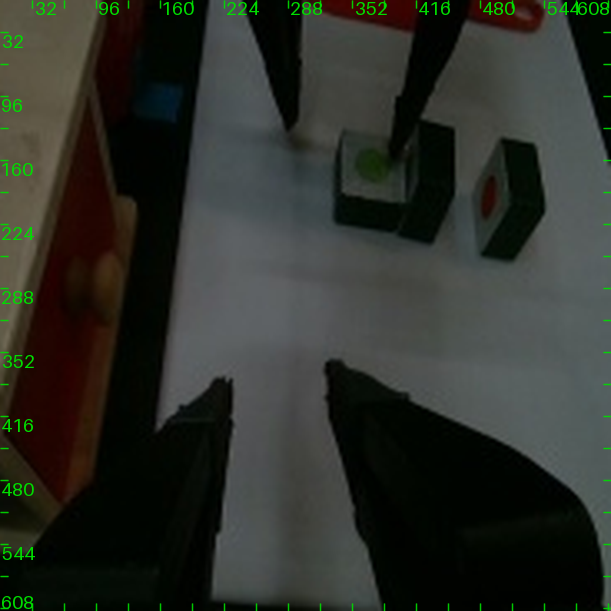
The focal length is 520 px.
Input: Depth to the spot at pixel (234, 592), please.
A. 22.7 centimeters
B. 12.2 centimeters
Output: A.
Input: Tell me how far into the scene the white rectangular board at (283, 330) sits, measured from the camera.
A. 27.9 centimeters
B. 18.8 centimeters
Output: A.
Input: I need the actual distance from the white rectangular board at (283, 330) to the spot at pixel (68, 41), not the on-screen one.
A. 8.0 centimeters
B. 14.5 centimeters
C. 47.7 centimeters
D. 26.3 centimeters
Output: B.
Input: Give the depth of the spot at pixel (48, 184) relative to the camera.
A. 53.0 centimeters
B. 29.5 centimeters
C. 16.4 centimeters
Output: C.
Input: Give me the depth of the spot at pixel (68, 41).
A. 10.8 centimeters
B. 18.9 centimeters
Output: B.
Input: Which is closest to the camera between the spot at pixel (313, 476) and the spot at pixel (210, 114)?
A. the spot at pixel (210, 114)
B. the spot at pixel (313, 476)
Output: B.
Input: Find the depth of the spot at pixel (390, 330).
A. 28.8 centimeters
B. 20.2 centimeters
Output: A.
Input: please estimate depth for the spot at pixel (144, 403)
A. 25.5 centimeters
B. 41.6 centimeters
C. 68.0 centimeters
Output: A.
